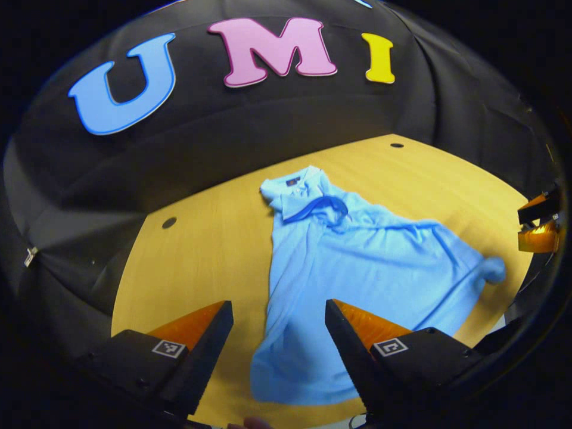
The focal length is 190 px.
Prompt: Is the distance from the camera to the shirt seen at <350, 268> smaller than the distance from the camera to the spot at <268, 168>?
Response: Yes.

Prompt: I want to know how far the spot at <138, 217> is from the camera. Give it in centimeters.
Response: 52.9 cm.

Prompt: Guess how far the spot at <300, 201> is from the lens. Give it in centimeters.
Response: 36.4 cm.

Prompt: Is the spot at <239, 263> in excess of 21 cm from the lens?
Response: Yes.

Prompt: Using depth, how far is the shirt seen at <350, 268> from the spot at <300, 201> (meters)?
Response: 0.174 m.

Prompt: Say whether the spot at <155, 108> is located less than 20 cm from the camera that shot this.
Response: No.

